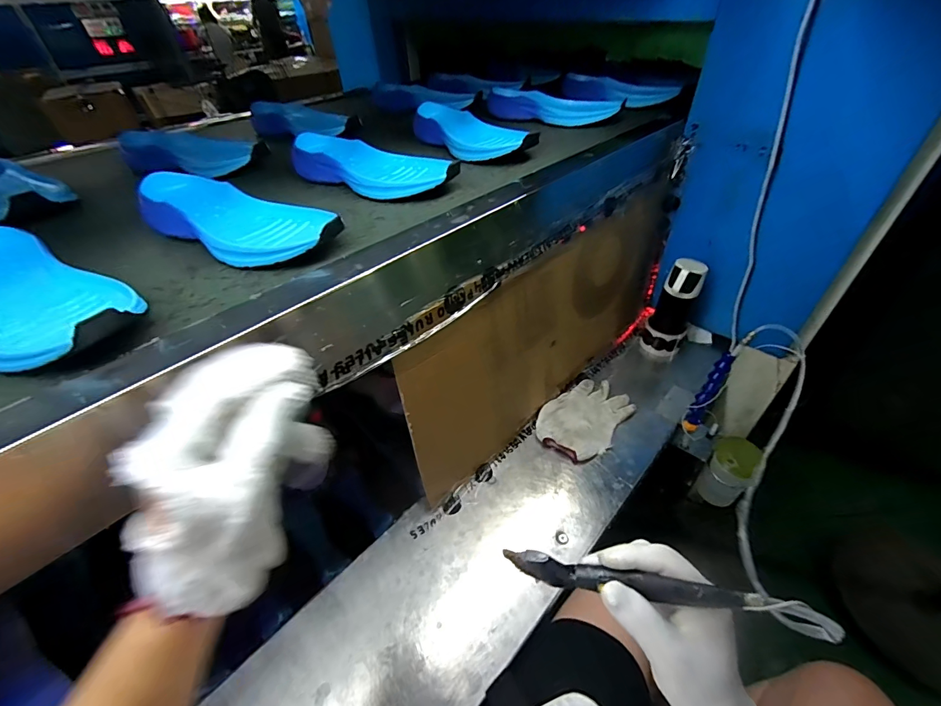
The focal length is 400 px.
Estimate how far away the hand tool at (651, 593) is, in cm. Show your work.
Edge pixels: (509, 560), (839, 627)
Physical size across the line of sight ≈ 21.9 cm
Size in pixels = √((839 - 509)² + (627 - 560)²) = 337 px
Distance from the camera = focal length × physical size / size in pixels = 400 × 21.9 / 337 = 26.0 cm
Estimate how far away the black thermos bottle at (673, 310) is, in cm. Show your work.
Edge pixels: (697, 260), (651, 359)
Physical size across the line of sight ≈ 22.7 cm
Size in pixels = √((697 - 651)² + (359 - 260)²) = 109 px
Distance from the camera = focal length × physical size / size in pixels = 400 × 22.7 / 109 = 83.3 cm
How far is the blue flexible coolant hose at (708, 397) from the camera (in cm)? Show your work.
Edge pixels: (731, 352), (686, 431)
Physical size across the line of sight ≈ 15.5 cm
Size in pixels = √((731 - 686)² + (431 - 352)²) = 91 px
Distance from the camera = focal length × physical size / size in pixels = 400 × 15.5 / 91 = 68.1 cm
